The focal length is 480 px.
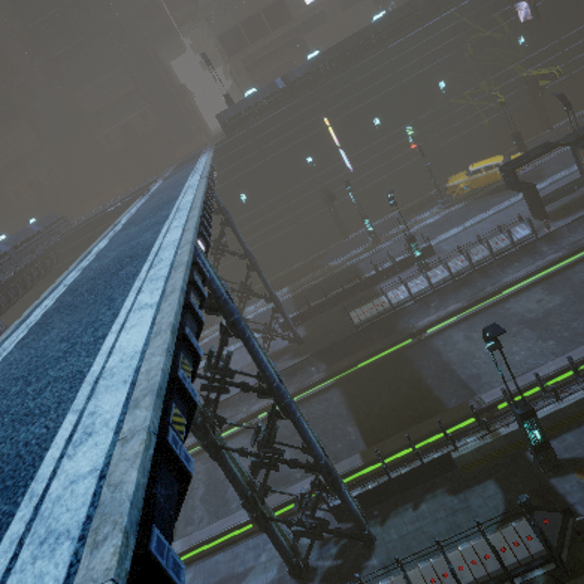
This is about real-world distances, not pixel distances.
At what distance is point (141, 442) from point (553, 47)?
45.1 m

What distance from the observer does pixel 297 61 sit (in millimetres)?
49160

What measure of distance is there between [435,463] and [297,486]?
5943 millimetres

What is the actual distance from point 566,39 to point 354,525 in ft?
129

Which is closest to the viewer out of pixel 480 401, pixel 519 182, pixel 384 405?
pixel 480 401

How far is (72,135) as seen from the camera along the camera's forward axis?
4812cm

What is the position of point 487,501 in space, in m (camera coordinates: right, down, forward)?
(5.78, 6.22, 16.17)

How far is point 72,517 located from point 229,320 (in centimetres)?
986

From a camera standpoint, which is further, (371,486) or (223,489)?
(223,489)

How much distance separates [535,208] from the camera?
93.0 feet

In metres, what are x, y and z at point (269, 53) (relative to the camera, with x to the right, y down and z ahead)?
(-2.47, -25.46, 48.43)

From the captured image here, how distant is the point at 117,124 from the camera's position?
155 ft

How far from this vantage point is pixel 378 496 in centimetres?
1764

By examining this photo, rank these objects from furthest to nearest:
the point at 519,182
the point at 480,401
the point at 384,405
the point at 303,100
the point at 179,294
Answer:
the point at 303,100 → the point at 519,182 → the point at 384,405 → the point at 480,401 → the point at 179,294

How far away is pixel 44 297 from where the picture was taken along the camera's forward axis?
11874 mm

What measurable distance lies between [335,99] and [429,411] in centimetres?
2521

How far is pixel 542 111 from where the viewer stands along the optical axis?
128ft

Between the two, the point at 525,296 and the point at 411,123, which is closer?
the point at 525,296

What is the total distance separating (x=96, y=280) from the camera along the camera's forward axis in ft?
33.8

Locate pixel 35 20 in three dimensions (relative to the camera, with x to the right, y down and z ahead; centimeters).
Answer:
(-2483, -2635, 4107)

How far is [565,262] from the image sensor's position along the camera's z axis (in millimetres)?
25958

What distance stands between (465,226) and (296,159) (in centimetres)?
1384

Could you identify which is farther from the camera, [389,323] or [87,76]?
[87,76]
